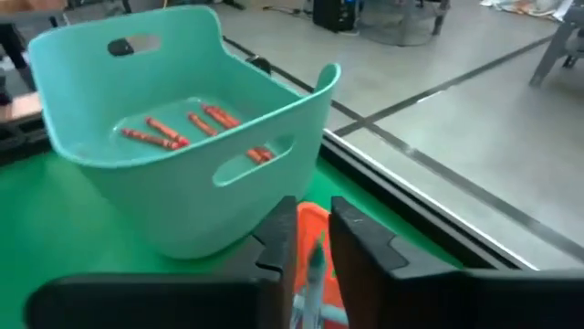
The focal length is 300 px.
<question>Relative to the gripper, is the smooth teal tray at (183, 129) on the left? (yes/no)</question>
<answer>yes</answer>
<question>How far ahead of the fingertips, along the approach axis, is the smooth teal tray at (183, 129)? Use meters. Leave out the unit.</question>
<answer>0.26</answer>
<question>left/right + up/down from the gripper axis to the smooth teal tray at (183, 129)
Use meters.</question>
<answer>left 0.14, down 0.03</answer>
